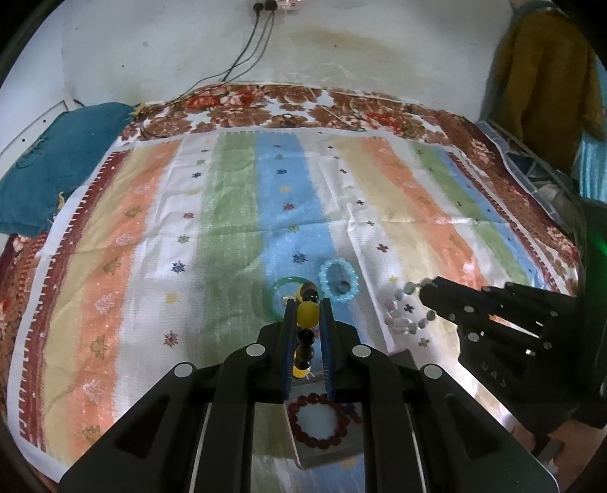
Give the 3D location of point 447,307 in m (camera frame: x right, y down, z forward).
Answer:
(0.096, 0.039, 0.137)

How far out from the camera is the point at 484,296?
129mm

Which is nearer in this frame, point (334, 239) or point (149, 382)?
point (149, 382)

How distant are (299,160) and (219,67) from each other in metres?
0.588

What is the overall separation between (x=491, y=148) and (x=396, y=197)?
35.00 inches

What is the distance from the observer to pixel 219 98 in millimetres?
699

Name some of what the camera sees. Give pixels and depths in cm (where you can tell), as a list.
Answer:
- red bracelet (318, 421)
- striped cloth (227, 212): 39.8 cm
- pale bracelet (408, 309)

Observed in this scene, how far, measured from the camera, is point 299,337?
0.112 meters

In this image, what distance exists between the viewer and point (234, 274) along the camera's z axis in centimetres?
32.4

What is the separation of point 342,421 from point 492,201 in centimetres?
78.9

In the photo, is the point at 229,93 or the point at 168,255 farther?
the point at 229,93

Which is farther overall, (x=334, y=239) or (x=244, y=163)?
(x=244, y=163)

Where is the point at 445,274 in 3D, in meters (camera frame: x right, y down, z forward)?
(0.249, 0.043, 0.369)

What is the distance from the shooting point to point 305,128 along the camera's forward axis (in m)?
0.660

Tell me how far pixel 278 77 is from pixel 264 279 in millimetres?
824

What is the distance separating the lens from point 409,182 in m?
0.551

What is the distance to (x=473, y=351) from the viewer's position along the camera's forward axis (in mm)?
89

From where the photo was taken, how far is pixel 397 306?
1.036ft
